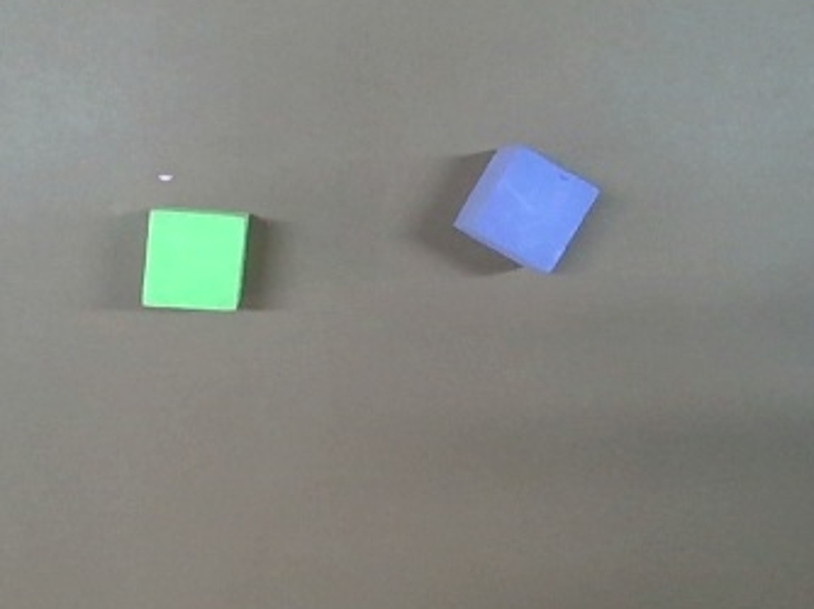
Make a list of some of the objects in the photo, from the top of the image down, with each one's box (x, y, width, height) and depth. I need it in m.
1. blue cube: [456, 146, 144, 127], 0.582 m
2. green cube: [141, 209, 110, 103], 0.603 m

